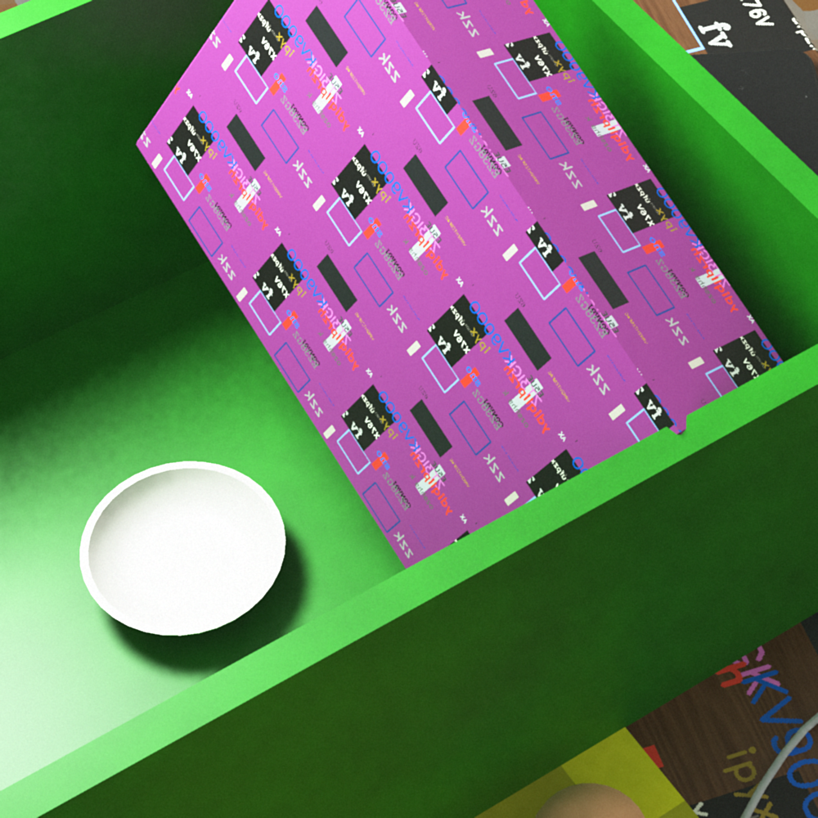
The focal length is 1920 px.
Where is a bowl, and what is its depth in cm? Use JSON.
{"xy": [182, 548], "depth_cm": 76.5}
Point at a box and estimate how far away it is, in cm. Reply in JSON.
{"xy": [445, 250], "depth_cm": 63.8}
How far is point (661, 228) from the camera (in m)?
0.636
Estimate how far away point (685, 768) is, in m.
0.711
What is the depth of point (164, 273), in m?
0.850
